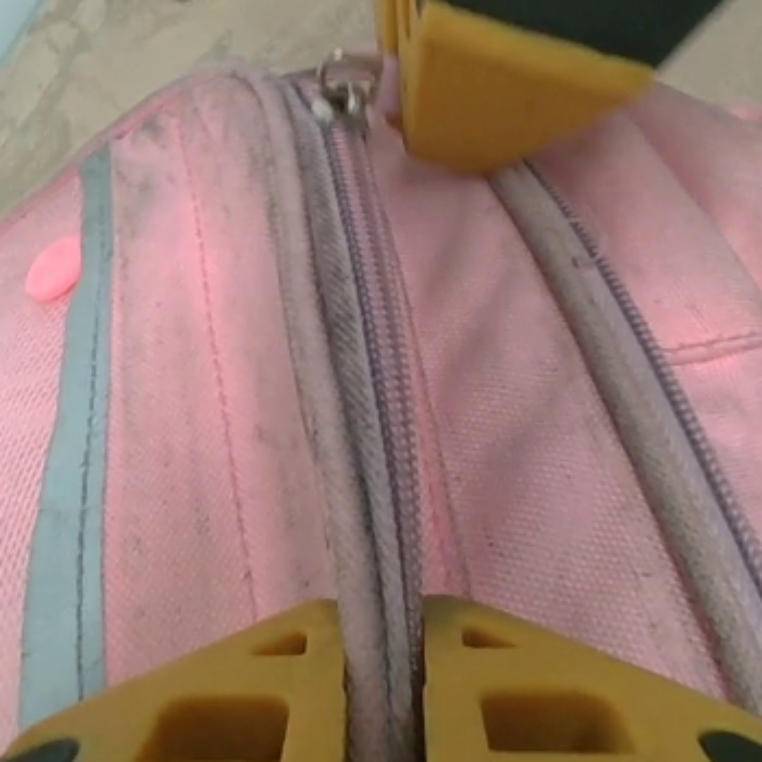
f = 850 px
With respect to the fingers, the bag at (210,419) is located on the left.
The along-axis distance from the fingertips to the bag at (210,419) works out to 4.4 centimetres.
